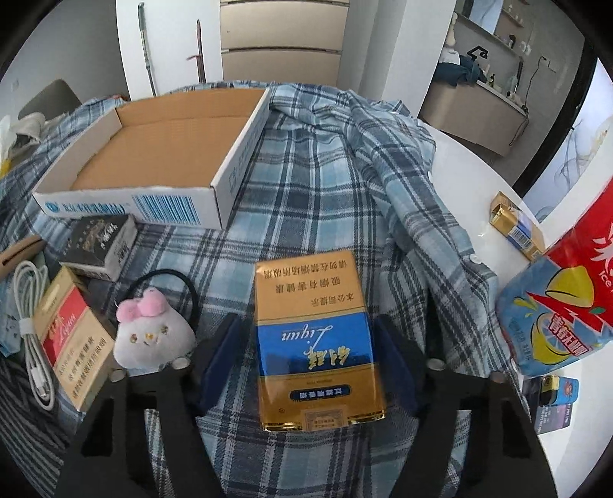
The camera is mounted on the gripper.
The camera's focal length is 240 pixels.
Work out how much farther the surface at (398, 63) lies from the camera than the surface at (168, 225) does. A rough figure will do. Spell it out. Six hundred twenty-three millimetres
The surface at (229, 215) is how far from the camera? A rough figure will do. Spell it out. One hundred fifty-nine millimetres
Now find how far the surface at (398, 63) is from the surface at (229, 215). A rough figure will do. Spell it out. One thousand one hundred ninety-one millimetres
